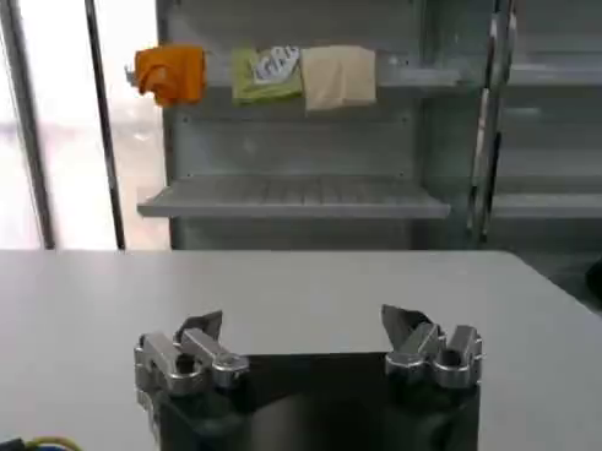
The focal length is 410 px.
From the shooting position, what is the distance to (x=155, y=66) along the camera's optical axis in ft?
3.497

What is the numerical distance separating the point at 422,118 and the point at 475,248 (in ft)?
1.830

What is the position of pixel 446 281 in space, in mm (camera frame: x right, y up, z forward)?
(193, -74, 539)

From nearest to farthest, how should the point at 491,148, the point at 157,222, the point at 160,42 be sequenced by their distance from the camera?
the point at 491,148 < the point at 160,42 < the point at 157,222

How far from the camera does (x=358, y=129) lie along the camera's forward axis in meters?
1.476

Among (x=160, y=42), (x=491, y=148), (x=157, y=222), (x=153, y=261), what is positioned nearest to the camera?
(x=153, y=261)

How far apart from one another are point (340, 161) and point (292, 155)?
0.178 metres

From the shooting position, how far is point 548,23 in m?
1.400

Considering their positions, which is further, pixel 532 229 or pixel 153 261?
pixel 532 229

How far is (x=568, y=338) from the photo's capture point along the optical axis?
40.7cm

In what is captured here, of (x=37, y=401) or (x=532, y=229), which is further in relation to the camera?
(x=532, y=229)

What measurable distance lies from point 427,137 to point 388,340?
1143 millimetres

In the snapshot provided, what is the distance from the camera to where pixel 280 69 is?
1072 mm

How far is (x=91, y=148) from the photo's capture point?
1.756m

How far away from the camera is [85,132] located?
1739 millimetres

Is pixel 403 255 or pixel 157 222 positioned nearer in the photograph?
pixel 403 255

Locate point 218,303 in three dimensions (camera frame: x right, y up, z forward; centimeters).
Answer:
(-9.8, -9.2, 47.9)

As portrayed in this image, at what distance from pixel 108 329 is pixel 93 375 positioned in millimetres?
79

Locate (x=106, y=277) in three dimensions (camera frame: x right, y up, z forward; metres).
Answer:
(-0.264, -0.071, 0.543)

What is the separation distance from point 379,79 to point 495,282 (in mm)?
720

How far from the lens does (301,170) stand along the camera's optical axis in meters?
1.529

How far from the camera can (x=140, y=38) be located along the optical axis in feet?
5.254

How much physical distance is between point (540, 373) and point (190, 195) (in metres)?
1.103
